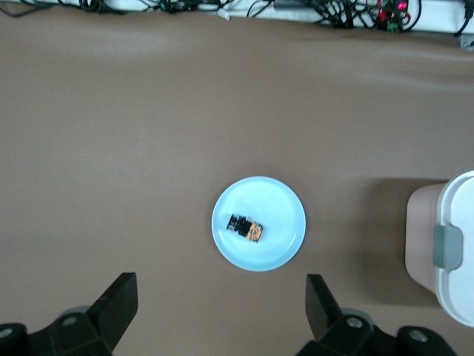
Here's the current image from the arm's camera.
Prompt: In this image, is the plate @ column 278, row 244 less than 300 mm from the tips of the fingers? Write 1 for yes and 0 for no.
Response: 0

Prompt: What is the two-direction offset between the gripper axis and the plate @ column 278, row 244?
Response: right 89 mm; down 101 mm

